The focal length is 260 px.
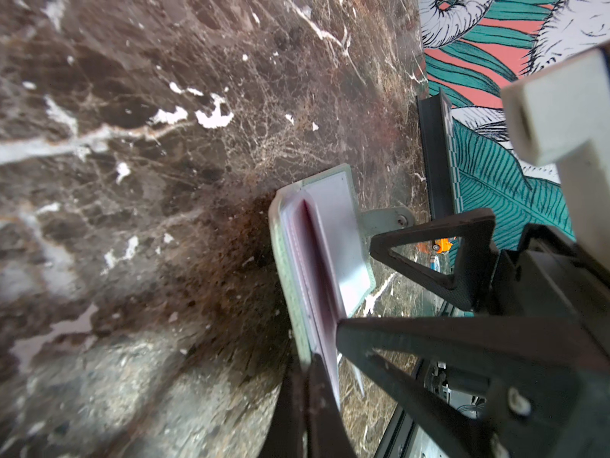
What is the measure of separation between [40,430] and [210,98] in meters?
0.122

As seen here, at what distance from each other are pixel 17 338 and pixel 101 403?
0.098ft

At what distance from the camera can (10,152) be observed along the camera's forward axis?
0.225 ft

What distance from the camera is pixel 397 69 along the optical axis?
0.367m

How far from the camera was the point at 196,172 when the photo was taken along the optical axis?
11.1 cm

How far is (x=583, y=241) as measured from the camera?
119 mm

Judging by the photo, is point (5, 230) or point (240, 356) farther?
point (240, 356)

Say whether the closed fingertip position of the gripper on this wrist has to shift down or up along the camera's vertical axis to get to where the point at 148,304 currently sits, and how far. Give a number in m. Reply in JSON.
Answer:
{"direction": "up", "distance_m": 0.023}

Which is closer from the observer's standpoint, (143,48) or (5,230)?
(5,230)

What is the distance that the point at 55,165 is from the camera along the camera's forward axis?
0.076 m

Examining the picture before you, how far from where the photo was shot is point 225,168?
122 mm

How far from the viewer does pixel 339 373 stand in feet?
0.619

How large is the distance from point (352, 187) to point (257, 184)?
0.094 m

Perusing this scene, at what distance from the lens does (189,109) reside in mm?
110

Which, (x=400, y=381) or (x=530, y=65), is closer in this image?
(x=400, y=381)

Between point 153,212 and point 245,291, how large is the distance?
53mm

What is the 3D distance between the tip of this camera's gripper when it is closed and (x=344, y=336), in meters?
0.025

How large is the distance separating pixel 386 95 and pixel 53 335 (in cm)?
35.1

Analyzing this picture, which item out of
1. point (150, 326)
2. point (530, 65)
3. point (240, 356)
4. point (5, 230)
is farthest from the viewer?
point (530, 65)

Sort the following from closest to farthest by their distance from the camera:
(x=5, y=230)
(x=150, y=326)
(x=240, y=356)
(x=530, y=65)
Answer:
(x=5, y=230)
(x=150, y=326)
(x=240, y=356)
(x=530, y=65)

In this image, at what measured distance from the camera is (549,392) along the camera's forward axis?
0.071m

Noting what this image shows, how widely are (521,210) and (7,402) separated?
28.50 inches

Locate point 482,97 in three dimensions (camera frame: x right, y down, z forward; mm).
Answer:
(388, -269, 556)

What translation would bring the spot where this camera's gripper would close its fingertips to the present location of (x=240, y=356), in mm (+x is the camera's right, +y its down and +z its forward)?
(-29, 7, 26)

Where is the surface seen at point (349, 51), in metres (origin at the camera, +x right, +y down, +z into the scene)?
(0.042, -0.160, 0.243)

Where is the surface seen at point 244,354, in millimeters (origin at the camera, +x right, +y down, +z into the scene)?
(-29, 56, 123)

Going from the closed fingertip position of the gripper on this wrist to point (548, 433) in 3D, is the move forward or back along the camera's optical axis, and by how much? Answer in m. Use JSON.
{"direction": "back", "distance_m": 0.021}
